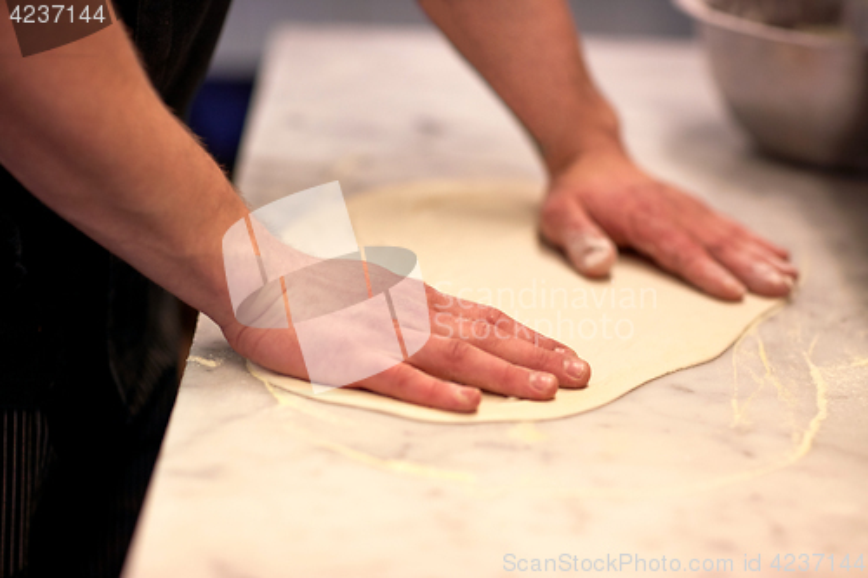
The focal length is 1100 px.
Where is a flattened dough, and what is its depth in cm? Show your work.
Location: (537, 297)
Opposite edges: (360, 240), (729, 344)
Span in pixels = sqrt((729 - 360)^2 + (344 - 240)^2) = 383 px
Real span ≈ 21.5 cm
Depth = focal length * real span / span in pixels = 1100 * 21.5 / 383 = 61.7 cm
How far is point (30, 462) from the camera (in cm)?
54.8
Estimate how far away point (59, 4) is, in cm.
47.7
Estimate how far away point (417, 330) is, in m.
0.533
